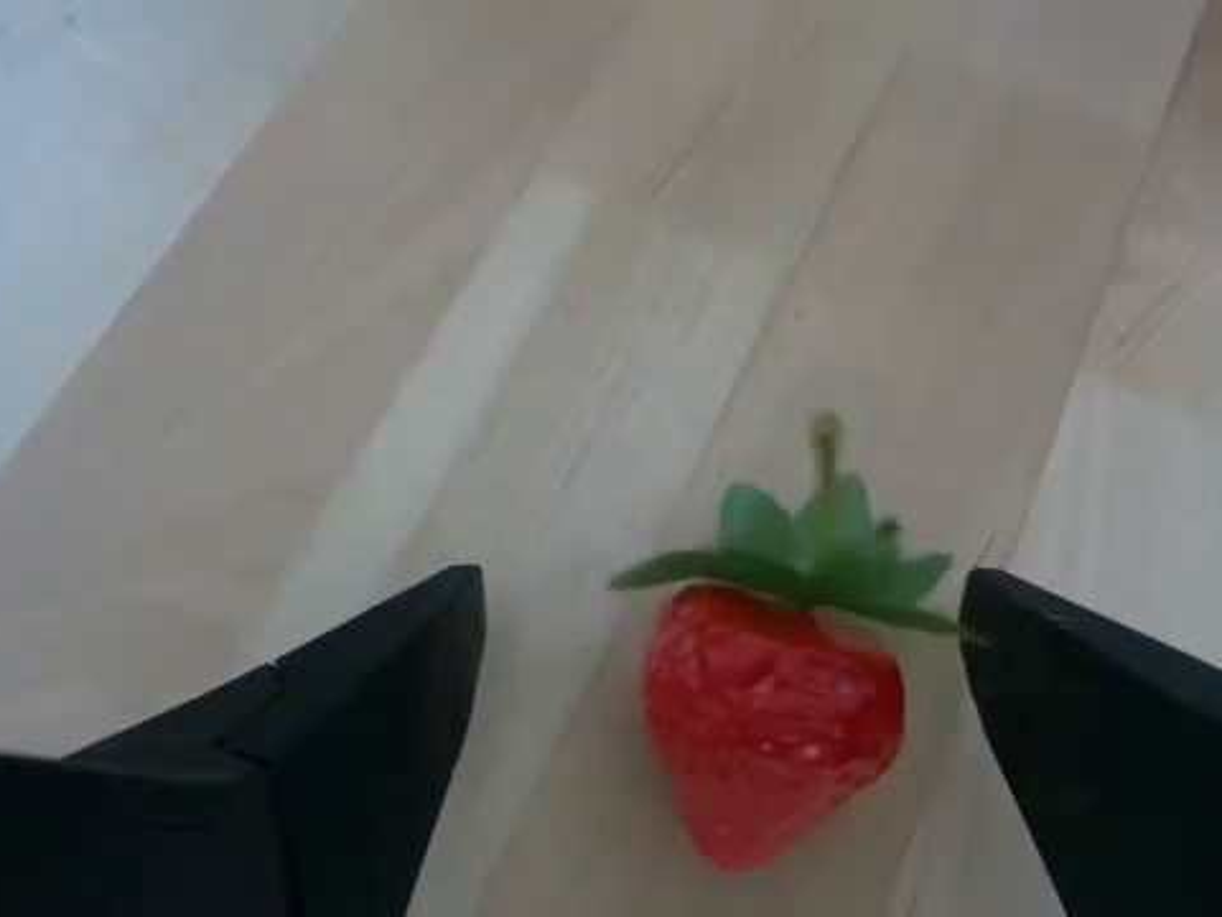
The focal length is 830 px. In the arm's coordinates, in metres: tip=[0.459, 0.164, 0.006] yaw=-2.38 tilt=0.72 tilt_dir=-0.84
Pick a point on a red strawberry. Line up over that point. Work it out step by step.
Red strawberry: pixel (772, 714)
Going straight down, the gripper lands at: (715, 610)
Gap right in the image ≈ 0.005 m
Gap up in the image ≈ -0.015 m
Image right, in the arm's axes = (cos(yaw), sin(yaw)) = (cos(-2.38), sin(-2.38)) = (-0.724, -0.690)
Image up, in the arm's axes = (-sin(yaw), cos(yaw)) = (0.690, -0.724)
Move = gap right × image right + gap up × image up = 0.005 × (-0.724, -0.690) + (-0.015) × (0.690, -0.724) = (-0.014, 0.007) m
New position = tip + move = (0.459, 0.164) + (-0.014, 0.007) = (0.445, 0.171) m
Length of the move = √((-0.014)² + 0.007²) = 0.016 m
Lined up before moving (within 0.02 m)? 0.016 < 0.02, so yes
